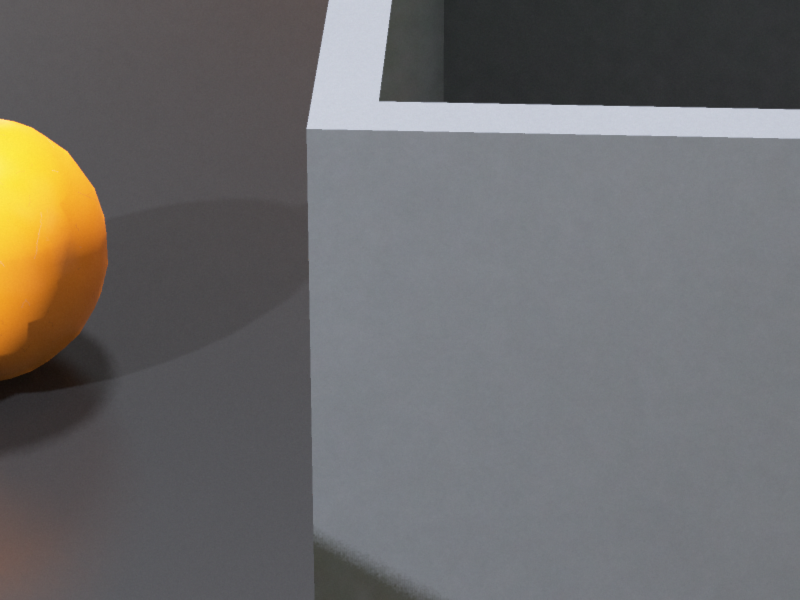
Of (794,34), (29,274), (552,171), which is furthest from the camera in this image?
(29,274)

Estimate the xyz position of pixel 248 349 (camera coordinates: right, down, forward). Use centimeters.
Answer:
(-3.8, 1.2, 79.3)

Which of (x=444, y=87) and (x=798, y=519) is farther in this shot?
(x=444, y=87)

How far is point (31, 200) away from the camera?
0.746 meters

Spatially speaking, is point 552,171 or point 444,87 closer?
point 552,171

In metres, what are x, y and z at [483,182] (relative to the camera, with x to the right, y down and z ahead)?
(0.011, -0.015, 0.396)

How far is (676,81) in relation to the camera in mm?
663

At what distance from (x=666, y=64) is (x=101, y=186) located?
25.5 cm

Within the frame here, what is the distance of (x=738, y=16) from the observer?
65.5 cm

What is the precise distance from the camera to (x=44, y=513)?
0.725 meters

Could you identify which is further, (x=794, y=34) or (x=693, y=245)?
(x=794, y=34)

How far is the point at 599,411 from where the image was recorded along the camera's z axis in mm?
411

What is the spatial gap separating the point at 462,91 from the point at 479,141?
27.4cm

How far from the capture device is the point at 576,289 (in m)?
0.403

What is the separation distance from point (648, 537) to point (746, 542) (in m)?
0.013

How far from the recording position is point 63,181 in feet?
2.482

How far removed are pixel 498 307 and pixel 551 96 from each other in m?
0.266

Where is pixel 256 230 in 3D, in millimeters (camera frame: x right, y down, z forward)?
(-39, -19, 850)

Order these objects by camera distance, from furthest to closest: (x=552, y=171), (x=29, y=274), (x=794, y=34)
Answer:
(x=29, y=274)
(x=794, y=34)
(x=552, y=171)

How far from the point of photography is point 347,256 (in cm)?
40.2

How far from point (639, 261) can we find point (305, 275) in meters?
0.431

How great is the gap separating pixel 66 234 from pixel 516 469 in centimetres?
35.0

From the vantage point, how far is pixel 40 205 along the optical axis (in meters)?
0.747
